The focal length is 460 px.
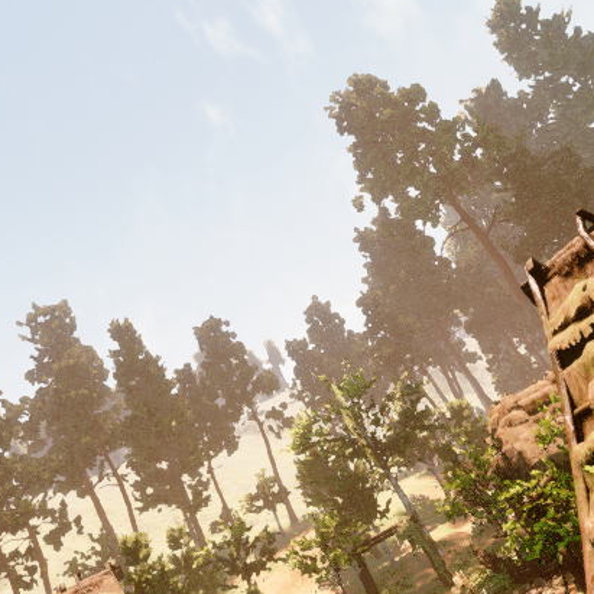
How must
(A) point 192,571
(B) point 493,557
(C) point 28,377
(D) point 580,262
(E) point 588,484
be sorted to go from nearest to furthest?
(E) point 588,484 < (D) point 580,262 < (B) point 493,557 < (A) point 192,571 < (C) point 28,377

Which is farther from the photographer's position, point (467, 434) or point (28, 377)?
point (28, 377)

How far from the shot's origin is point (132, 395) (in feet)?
186

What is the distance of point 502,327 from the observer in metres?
68.5

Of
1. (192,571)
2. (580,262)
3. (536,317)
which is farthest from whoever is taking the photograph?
(536,317)

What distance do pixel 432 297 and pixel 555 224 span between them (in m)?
18.6

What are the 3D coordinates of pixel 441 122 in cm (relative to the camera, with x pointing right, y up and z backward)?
(1770, 2172, -5986)

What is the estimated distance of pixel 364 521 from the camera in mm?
34713

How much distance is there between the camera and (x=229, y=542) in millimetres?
32728

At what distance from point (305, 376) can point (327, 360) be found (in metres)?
4.27

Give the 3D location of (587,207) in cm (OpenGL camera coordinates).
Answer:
(3224, 996, -5499)

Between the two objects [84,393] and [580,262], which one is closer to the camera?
[580,262]

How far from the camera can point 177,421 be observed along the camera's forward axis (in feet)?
185

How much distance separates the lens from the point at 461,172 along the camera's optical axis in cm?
5373

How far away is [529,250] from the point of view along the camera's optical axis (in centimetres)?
5631

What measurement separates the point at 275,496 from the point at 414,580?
24363 millimetres

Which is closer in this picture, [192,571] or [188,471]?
[192,571]

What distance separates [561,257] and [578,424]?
3.30 m

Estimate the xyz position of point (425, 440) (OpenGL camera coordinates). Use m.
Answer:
(12.29, -13.97, -45.87)

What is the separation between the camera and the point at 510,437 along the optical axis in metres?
21.4

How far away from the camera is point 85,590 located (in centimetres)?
1805

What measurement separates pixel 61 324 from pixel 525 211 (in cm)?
6345

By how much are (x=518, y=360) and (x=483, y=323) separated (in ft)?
25.6
